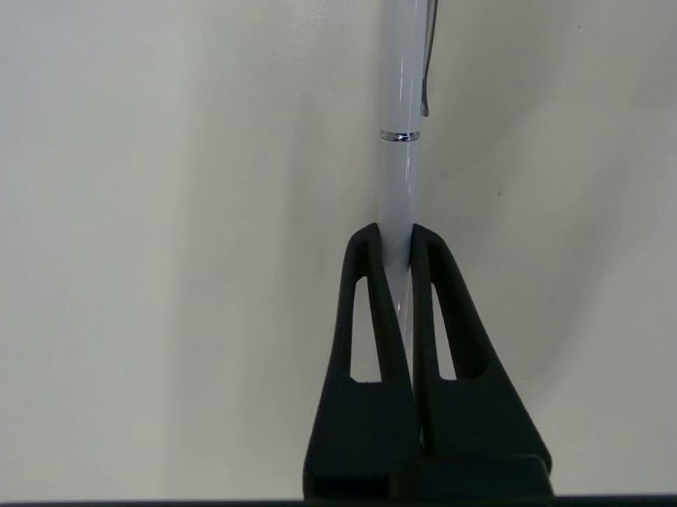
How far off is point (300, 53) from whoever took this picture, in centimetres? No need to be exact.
12 centimetres
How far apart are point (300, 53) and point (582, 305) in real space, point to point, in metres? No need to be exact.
0.12 metres
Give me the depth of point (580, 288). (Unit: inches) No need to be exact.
6 inches
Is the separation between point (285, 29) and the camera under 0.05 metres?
No
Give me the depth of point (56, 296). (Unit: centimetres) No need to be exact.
17 centimetres
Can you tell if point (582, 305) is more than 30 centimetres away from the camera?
No
